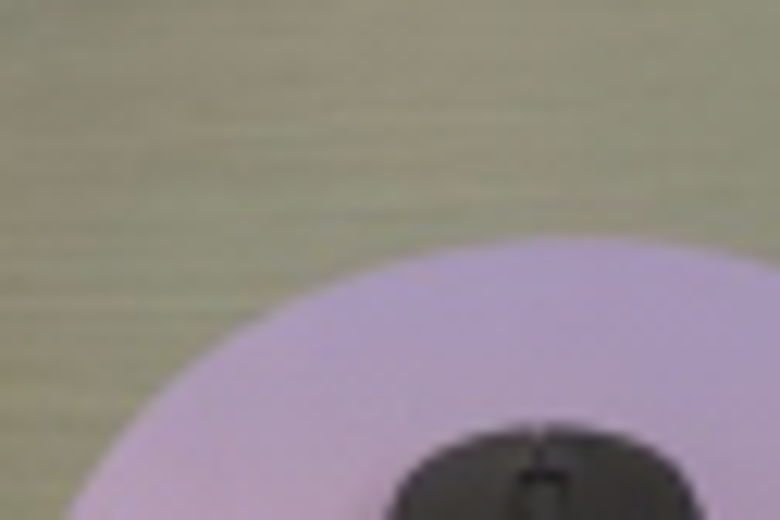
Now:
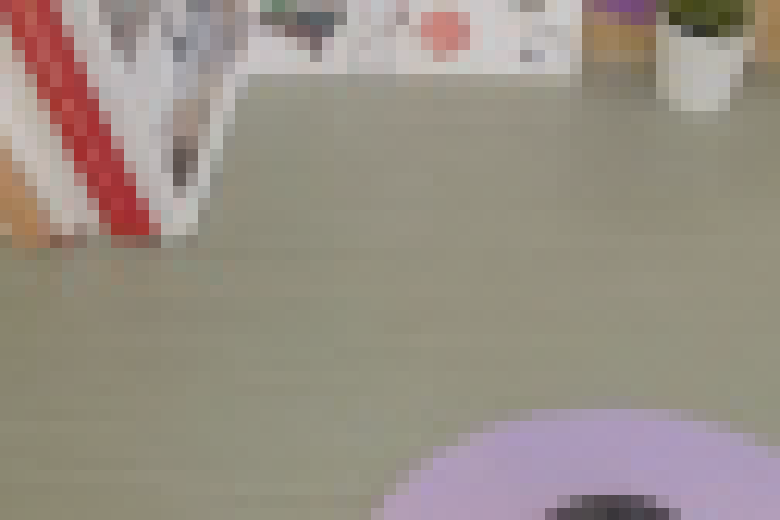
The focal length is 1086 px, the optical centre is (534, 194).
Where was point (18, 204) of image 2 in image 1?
out of view
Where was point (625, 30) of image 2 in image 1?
out of view
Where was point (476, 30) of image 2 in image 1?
out of view
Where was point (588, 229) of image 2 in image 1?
out of view
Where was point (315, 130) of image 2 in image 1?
out of view
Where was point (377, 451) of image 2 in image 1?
[145, 332]
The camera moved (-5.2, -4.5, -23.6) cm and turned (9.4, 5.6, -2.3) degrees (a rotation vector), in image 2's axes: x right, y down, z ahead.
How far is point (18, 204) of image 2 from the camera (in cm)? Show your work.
In image 1: out of view, so can't triangulate
Depth by eye: about 53.6 cm
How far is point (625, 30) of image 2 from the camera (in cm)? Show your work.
In image 1: out of view, so can't triangulate
Depth by eye: about 69.8 cm
